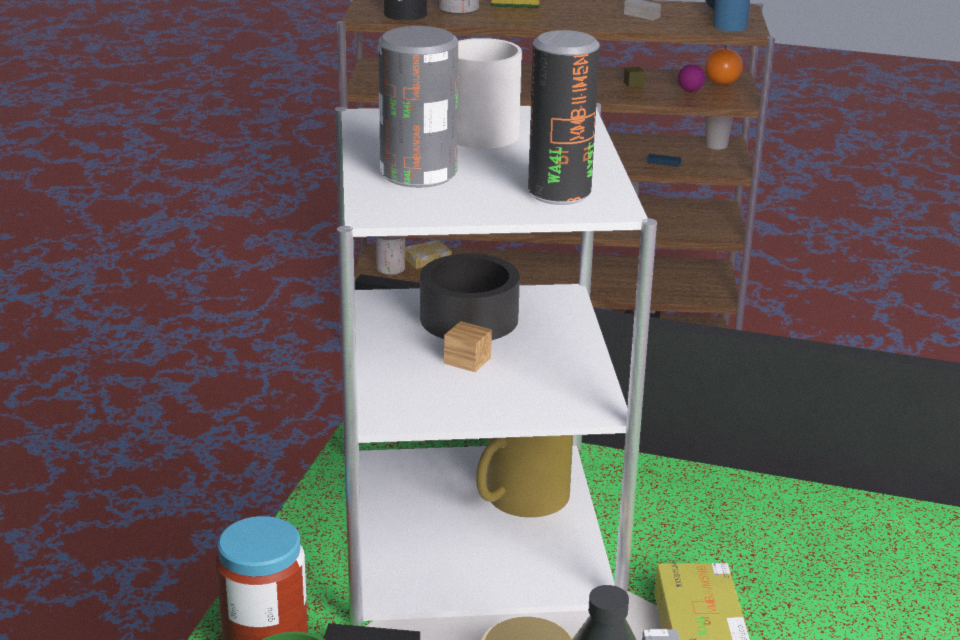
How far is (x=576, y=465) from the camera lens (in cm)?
157.8

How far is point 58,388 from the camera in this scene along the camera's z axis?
3.201 metres

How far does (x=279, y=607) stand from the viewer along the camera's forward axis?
1276 millimetres

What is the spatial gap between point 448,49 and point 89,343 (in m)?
2.361

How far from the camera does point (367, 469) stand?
1565 millimetres

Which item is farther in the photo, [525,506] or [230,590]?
[525,506]

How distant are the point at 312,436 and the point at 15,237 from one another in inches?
50.33

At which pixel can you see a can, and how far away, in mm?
(418,106), 1209 mm

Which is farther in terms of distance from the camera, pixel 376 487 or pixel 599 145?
pixel 376 487

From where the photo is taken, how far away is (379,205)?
121.4cm

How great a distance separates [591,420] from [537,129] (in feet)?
0.869

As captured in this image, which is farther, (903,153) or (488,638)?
(903,153)

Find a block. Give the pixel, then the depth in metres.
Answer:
(467,346), 1.354 metres

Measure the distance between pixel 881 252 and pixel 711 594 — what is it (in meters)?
2.699

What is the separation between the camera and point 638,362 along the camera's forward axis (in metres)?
1.248

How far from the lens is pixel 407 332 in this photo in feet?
4.684

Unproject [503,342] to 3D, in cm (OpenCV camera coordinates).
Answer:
(2.2, 2.1, 141.3)

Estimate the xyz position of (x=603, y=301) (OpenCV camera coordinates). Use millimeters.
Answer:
(270, -40, 3238)

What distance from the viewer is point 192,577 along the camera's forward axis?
103.78 inches
